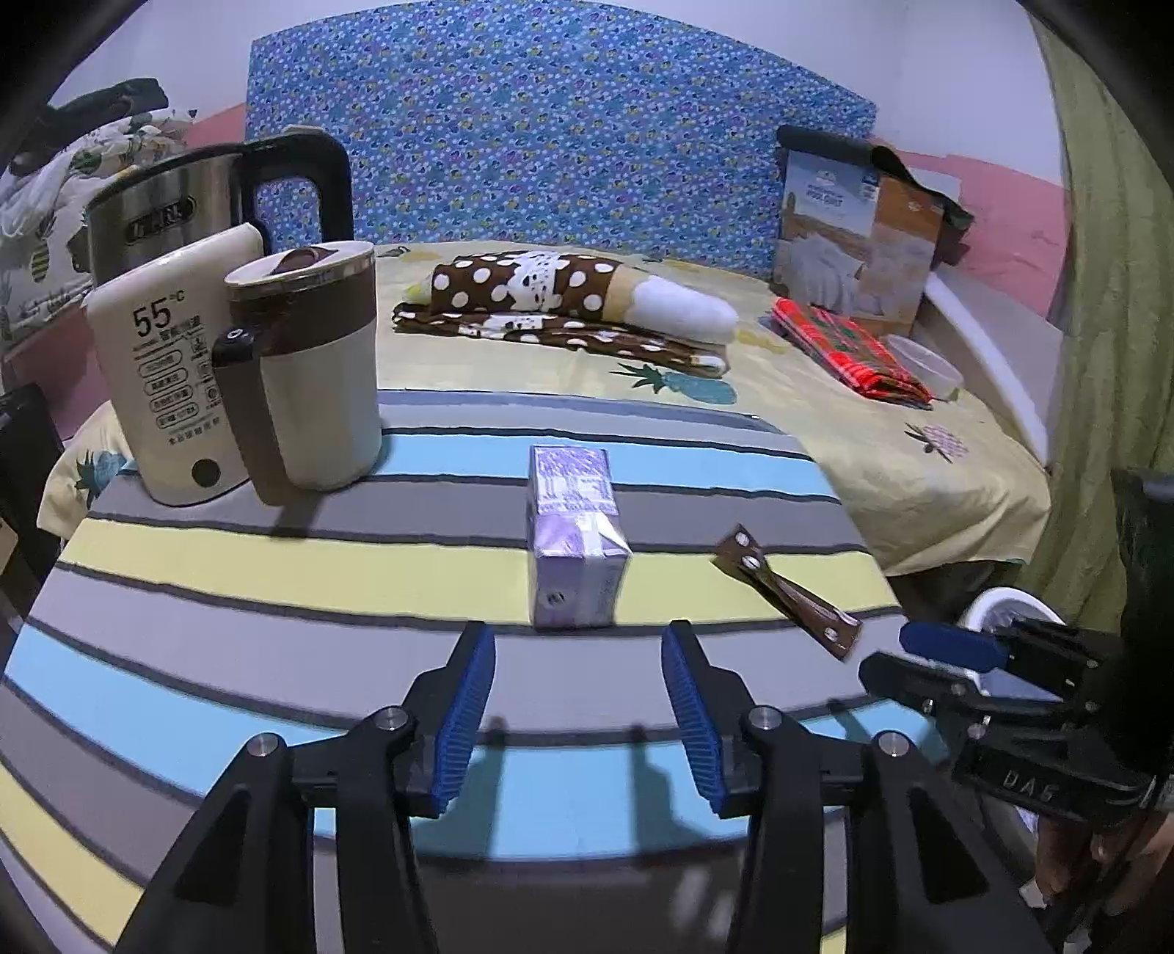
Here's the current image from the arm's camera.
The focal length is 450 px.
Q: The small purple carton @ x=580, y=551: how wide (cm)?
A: 3.6
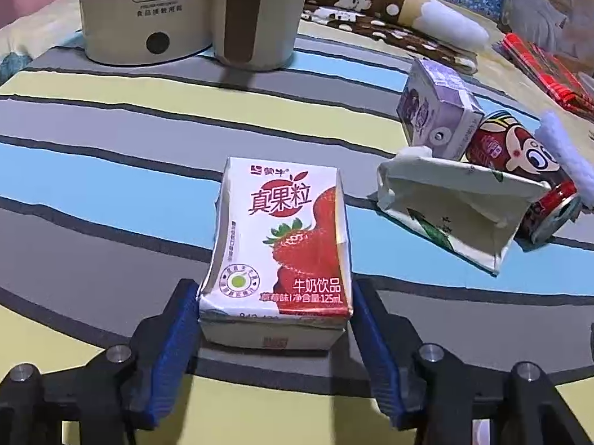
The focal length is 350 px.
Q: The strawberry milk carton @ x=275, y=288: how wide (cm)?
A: 4.8
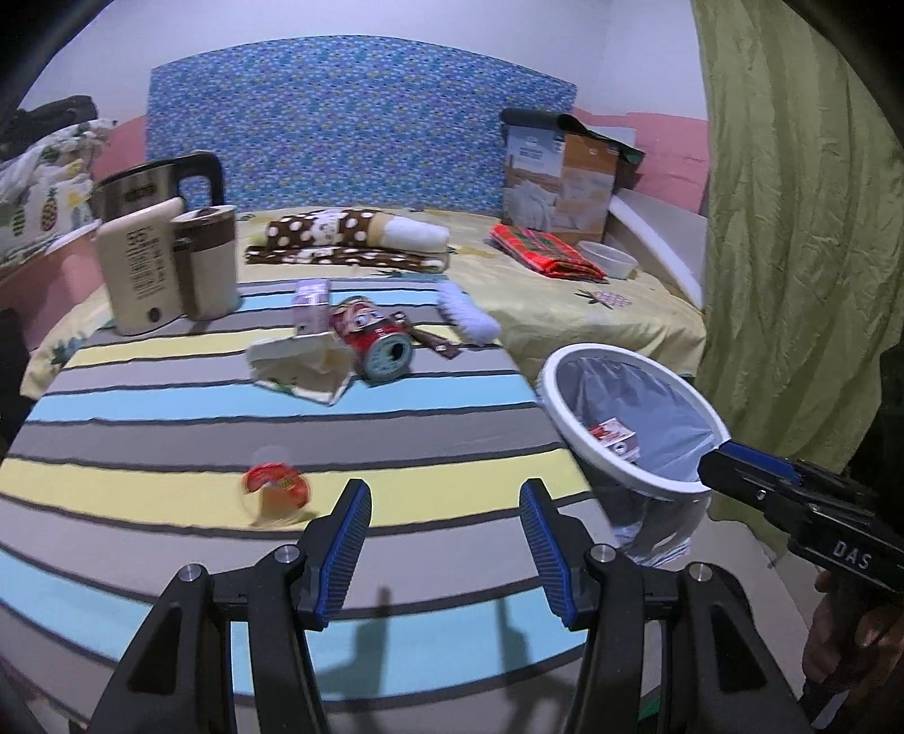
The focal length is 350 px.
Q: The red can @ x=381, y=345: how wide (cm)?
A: 4.3
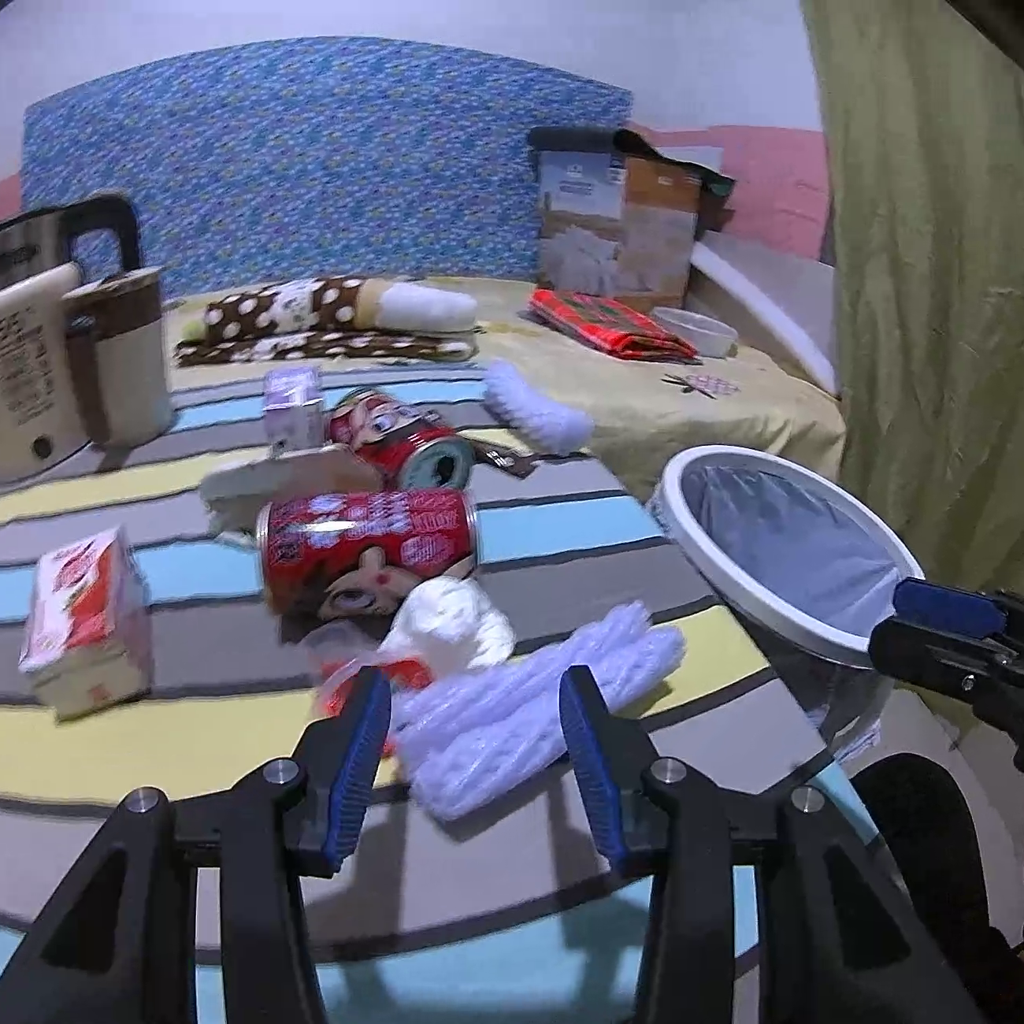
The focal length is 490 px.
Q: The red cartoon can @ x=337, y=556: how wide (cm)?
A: 4.7
